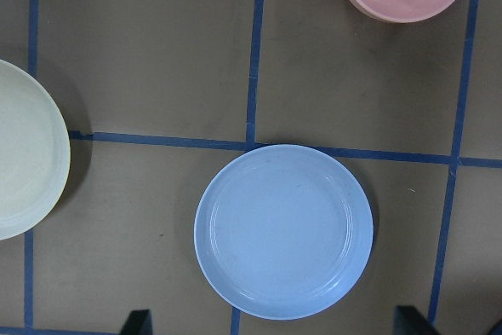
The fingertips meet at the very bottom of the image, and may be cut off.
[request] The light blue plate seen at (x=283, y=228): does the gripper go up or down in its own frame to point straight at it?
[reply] down
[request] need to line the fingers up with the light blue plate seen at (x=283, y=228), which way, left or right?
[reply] right
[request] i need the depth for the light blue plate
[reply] 0.463 metres
